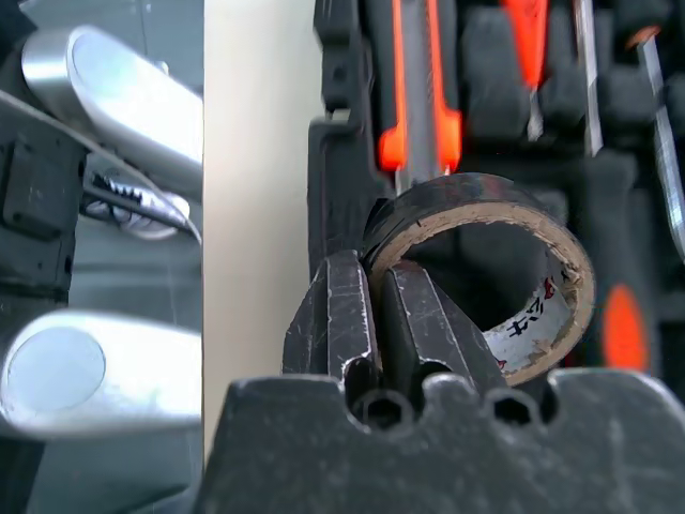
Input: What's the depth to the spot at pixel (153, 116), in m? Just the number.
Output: 0.357
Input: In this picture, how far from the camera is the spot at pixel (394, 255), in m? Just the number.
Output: 0.086
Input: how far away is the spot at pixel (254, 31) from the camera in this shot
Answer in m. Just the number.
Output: 0.192
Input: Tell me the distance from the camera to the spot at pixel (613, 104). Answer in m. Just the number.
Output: 0.147
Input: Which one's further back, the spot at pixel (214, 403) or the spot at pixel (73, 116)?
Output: spot at pixel (73, 116)
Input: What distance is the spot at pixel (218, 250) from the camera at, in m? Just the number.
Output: 0.168
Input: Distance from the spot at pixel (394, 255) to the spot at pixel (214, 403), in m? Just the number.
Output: 0.106
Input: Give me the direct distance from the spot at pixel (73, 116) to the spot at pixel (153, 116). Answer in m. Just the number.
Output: 0.061
